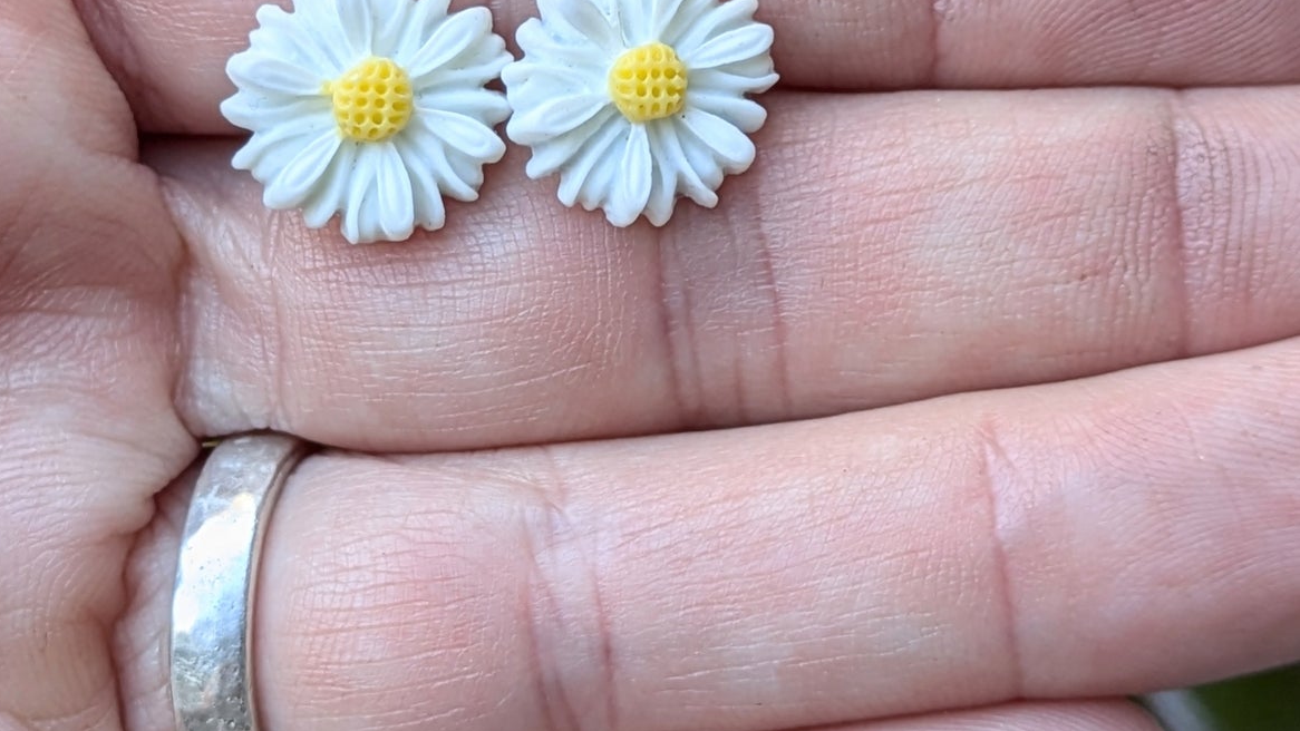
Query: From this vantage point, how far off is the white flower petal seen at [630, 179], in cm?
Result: 14.7 centimetres.
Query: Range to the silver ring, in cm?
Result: 14.5 centimetres.
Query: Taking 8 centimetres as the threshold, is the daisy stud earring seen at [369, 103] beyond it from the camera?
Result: Yes.
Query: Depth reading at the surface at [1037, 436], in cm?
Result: 14.4 centimetres.
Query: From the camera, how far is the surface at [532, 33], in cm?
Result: 14.8 centimetres.
